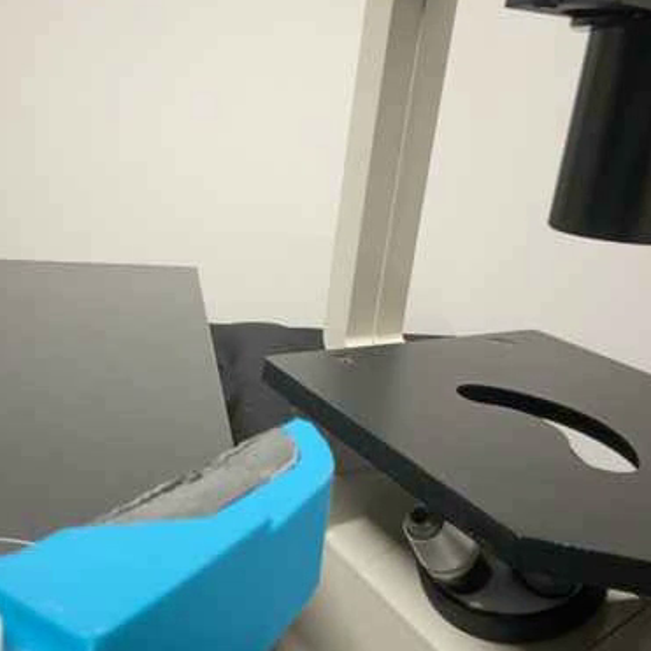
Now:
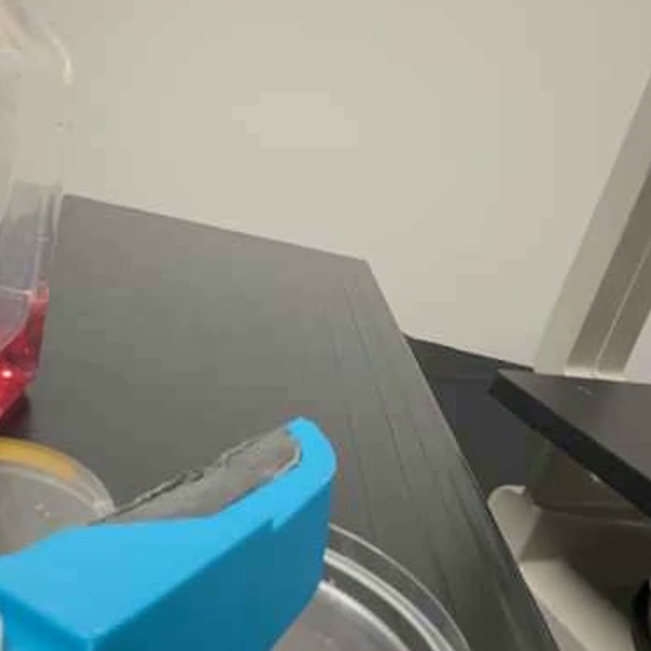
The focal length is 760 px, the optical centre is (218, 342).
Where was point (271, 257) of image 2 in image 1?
[95, 278]
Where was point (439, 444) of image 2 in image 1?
[212, 436]
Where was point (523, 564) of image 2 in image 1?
[331, 527]
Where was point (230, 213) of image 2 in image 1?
[89, 235]
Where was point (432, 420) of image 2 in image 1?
[213, 413]
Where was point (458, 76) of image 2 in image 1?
[278, 69]
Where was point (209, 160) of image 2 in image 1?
[57, 188]
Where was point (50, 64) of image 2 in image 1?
out of view
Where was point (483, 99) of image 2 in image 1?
[305, 87]
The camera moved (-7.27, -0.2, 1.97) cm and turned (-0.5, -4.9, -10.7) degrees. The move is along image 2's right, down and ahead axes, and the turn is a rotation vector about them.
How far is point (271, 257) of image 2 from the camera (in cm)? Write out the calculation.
In image 1: (95, 278)
Lens distortion: small
With the camera's turn undone = (95, 278) rotated by (0.5, 4.9, 10.7) degrees = (175, 256)
Parallax in x = 175 - 271 = -96 px
Pixels from centre = 175 - 218 = -43 px
Depth = (focal length * move right - pixels from centre * move ahead) / parallax = (760 * (-7.27) - (-43) * 1.97) / (-96) = (-5525.2 - (-84.71)) / (-96) = -5440.49 / (-96) = 56.7 cm
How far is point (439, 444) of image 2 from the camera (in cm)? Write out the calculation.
In image 1: (212, 436)
Lens distortion: small
With the camera's turn undone = (212, 436) rotated by (0.5, 4.9, 10.7) degrees = (260, 433)
Parallax in x = 260 - 439 = -179 px
Pixels from centre = 260 - 218 = 42 px
Depth = (focal length * move right - pixels from centre * move ahead) / parallax = (760 * (-7.27) - 42 * 1.97) / (-179) = (-5525.2 - 82.74) / (-179) = -5607.94 / (-179) = 31.3 cm
